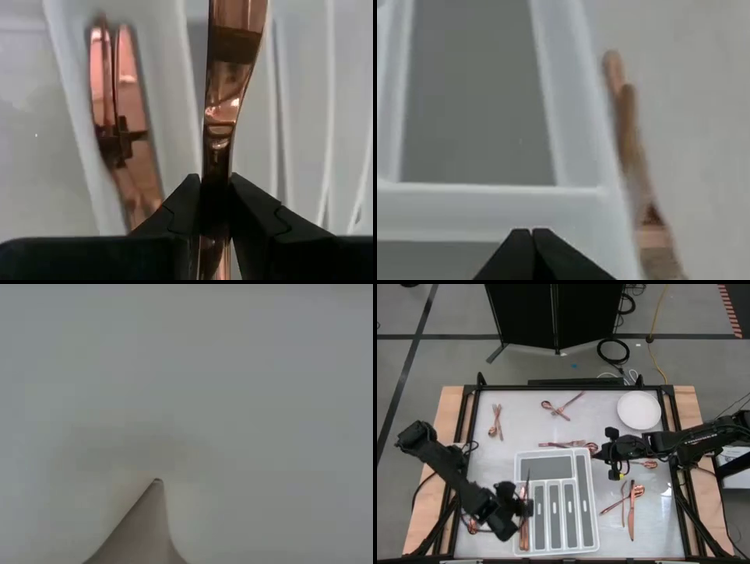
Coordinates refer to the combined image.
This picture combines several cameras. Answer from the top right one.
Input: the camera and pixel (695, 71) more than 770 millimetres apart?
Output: No.
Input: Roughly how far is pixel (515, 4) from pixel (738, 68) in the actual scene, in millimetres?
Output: About 187 millimetres.
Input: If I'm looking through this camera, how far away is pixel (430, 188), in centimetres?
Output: About 20.1 centimetres.
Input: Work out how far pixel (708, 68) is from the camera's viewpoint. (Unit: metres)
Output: About 0.378 metres.
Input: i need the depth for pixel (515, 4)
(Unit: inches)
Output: About 14.3 inches.
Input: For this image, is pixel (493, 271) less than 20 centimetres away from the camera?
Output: Yes.
